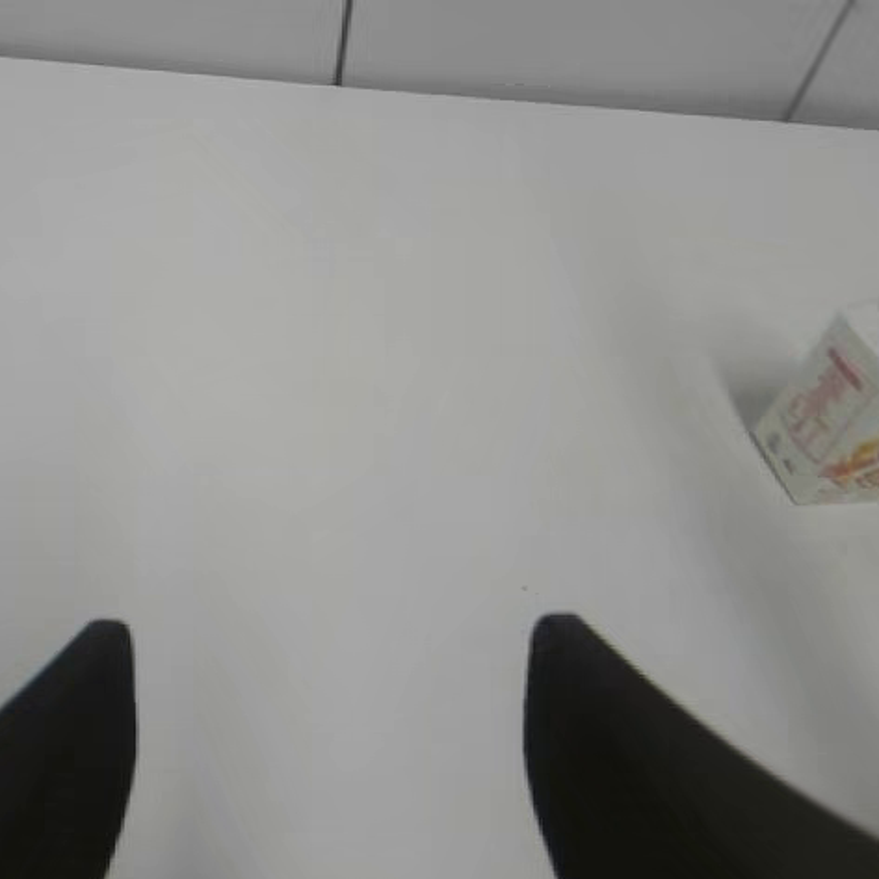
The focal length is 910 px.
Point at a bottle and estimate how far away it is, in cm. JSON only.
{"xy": [829, 437], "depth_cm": 45.5}
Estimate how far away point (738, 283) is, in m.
0.61
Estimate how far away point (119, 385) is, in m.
0.47
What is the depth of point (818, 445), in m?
0.46
